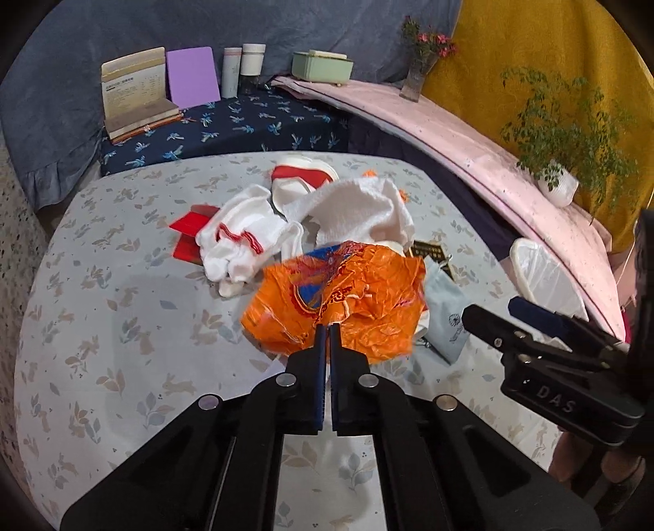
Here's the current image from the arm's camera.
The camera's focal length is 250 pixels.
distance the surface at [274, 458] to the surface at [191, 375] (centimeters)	14.9
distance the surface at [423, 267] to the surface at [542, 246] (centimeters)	45.2
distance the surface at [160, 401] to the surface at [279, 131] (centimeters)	61.9
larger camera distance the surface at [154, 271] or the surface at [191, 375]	surface at [154, 271]
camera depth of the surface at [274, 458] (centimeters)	4.9
